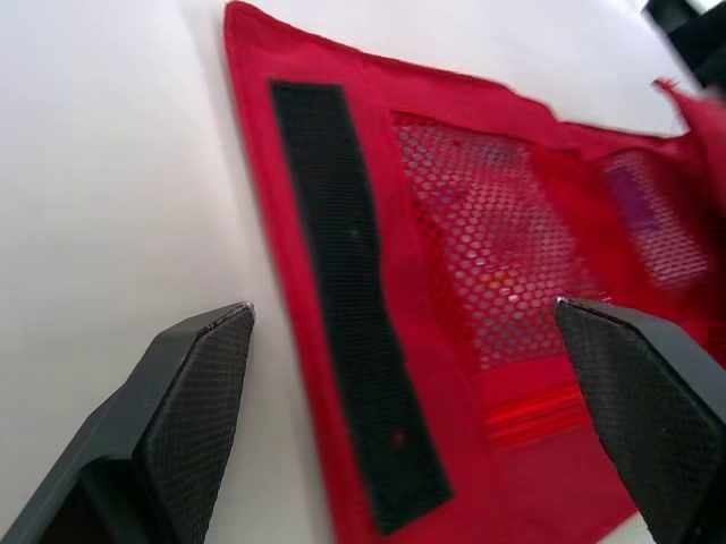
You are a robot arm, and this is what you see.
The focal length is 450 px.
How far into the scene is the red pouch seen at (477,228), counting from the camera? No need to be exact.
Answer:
Looks like 0.15m.
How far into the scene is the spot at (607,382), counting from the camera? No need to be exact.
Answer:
Looks like 0.08m.
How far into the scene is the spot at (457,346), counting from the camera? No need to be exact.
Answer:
Looks like 0.12m.
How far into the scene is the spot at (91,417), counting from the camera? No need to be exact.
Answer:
Looks like 0.06m.
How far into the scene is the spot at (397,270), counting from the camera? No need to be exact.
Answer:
Looks like 0.12m.
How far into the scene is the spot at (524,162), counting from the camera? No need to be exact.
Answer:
Looks like 0.18m.
